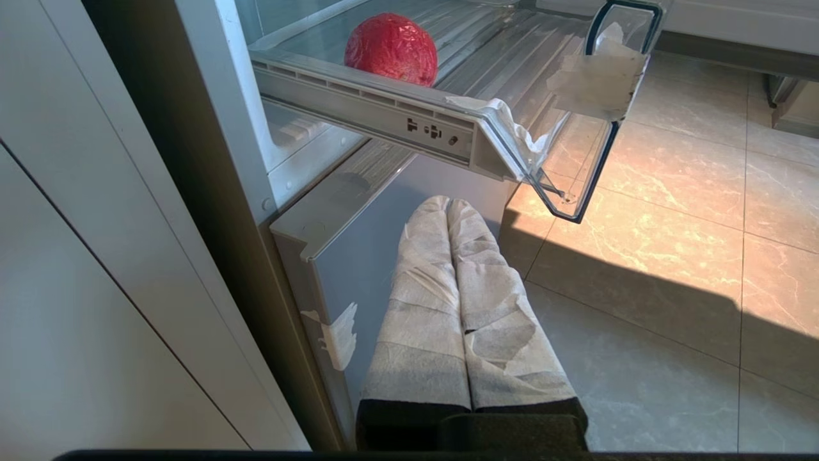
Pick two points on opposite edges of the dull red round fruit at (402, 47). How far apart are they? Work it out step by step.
Real span ≈ 7.0 cm
Edges: (351, 35), (436, 56)
Apparent span = √((436 - 351)² + (56 - 35)²) = 88 px
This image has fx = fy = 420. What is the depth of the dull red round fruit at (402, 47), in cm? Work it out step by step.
Depth = focal length × real span / apparent span = 420 × 7.0 / 88 = 33.4 cm
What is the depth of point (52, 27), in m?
0.197
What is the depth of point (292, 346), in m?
0.464
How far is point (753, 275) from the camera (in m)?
1.368
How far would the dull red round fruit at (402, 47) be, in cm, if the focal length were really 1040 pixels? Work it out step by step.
Depth = focal length × real span / apparent span = 1040 × 7.0 / 88 = 82.7 cm
